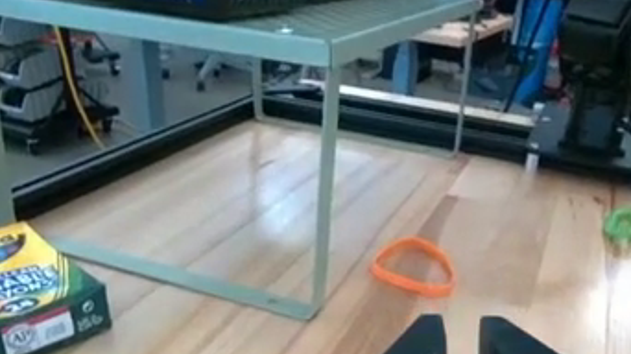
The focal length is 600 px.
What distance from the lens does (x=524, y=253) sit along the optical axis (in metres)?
0.413

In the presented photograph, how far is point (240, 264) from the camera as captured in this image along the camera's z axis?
0.395m

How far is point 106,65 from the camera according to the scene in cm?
329.5

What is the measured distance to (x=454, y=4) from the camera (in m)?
0.469

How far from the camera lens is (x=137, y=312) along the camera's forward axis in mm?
343

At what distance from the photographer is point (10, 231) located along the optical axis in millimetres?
377

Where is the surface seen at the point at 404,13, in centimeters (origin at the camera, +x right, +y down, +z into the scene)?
(5.9, -10.5, 39.7)

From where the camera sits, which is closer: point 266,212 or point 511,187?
point 266,212

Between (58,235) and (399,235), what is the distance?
231 mm

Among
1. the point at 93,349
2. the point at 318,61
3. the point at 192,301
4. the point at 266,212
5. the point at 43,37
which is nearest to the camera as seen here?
the point at 318,61

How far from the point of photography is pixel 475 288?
1.204ft

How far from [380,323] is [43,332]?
0.169m

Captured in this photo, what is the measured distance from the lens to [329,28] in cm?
31.9

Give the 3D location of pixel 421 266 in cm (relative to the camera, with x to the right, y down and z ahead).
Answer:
(7.2, 6.0, 39.5)

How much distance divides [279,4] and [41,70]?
268.2cm

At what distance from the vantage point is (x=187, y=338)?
32.1 cm

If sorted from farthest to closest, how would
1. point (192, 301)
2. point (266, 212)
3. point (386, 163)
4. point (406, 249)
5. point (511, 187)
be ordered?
point (386, 163) → point (511, 187) → point (266, 212) → point (406, 249) → point (192, 301)

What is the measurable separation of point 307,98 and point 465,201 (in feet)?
0.902

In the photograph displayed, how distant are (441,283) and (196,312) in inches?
5.93

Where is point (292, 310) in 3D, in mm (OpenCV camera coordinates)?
(-12, 76, 341)

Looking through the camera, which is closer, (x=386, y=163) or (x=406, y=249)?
(x=406, y=249)

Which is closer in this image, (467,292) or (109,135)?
(467,292)

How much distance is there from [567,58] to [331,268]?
0.324 m
